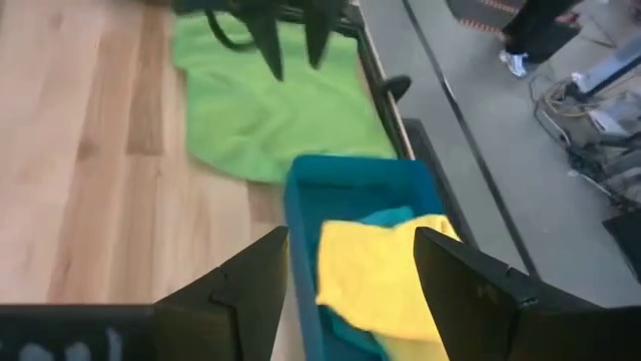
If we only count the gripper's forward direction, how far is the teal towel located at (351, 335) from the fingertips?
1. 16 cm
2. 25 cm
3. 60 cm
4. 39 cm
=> 1.
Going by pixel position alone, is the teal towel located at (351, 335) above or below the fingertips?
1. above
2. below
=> 2.
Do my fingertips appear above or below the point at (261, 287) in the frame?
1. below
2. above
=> 2.
